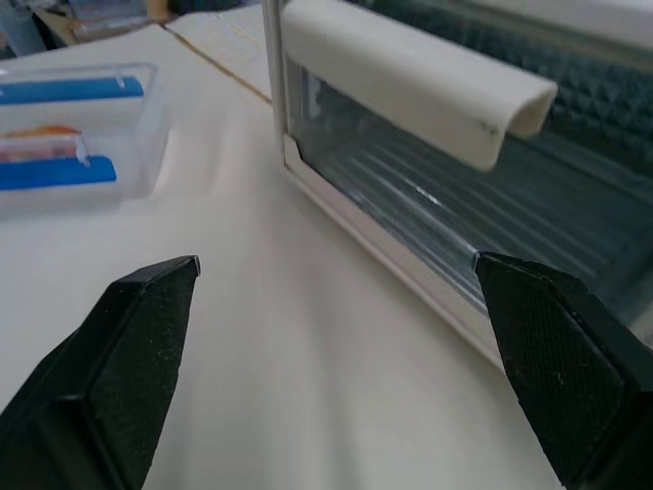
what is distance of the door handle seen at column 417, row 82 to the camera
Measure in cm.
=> 15.4 cm.
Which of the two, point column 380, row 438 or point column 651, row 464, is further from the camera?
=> Point column 380, row 438.
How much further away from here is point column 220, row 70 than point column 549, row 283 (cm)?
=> 44.1 cm.
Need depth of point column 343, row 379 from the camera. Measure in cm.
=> 23.2 cm.
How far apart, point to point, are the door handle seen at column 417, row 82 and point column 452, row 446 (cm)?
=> 17.9 cm.
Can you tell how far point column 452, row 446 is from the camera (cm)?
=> 20.8 cm.
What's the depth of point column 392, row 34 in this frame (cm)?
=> 16.8 cm.
